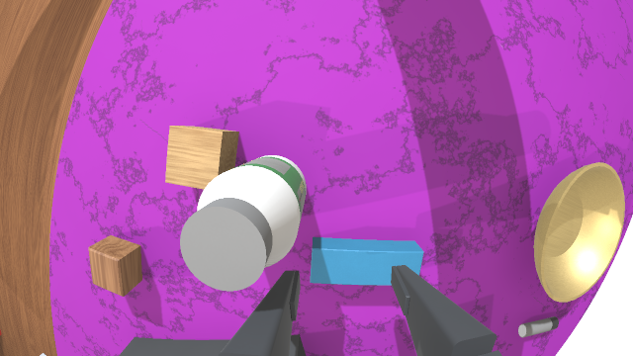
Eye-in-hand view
The bowl seen at [579, 231] lies at roughly 194mm from the camera.
The scene depth at the battery seen at [538, 326] is 201mm.
Looking through the camera, the cube seen at [199, 154] is about 157mm away.
From the viewpoint of this photo, the block seen at [361, 260] is 180mm away.
Ranking pixel [92, 334] and the bottle seen at [244, 222] by depth, the farther comes out as pixel [92, 334].
The direct distance between the bottle seen at [244, 222] and pixel [575, 204] works out to 278mm.
